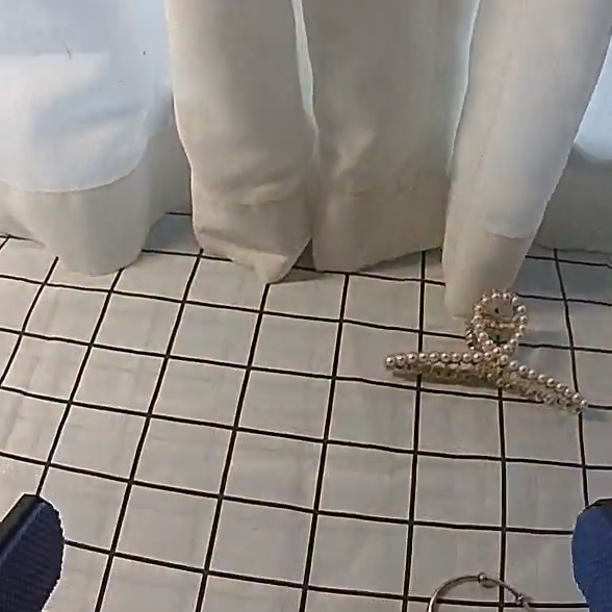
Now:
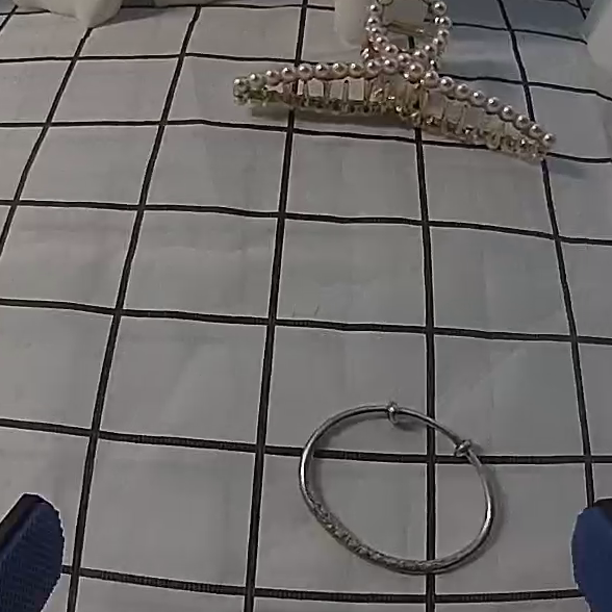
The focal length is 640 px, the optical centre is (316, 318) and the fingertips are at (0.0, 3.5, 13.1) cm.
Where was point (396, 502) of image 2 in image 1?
out of view
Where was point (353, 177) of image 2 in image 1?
[458, 425]
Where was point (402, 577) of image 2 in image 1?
out of view
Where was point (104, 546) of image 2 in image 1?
out of view
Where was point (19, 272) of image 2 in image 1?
[244, 480]
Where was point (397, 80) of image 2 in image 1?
[491, 364]
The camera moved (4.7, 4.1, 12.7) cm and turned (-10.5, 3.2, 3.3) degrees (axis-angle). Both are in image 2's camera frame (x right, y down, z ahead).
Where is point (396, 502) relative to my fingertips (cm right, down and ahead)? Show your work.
Same point in image 1: out of view, so can't triangulate
Estimated depth ≈ 16.8 cm
Right of the camera ≈ 2.2 cm
Down from the camera ≈ 5.0 cm
Offset = (right, down, depth) − fingertips = (2.2, 5.0, 16.8) − (0.0, 3.5, 13.1) = (2.2, 1.5, 3.7) cm
Between the fingers? no
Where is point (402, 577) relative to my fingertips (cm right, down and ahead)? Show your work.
Same point in image 1: out of view, so can't triangulate
Estimated depth ≈ 15.8 cm
Right of the camera ≈ 2.3 cm
Down from the camera ≈ 6.8 cm
Offset = (right, down, depth) − fingertips = (2.3, 6.8, 15.8) − (0.0, 3.5, 13.1) = (2.3, 3.3, 2.7) cm
Between the fingers? no
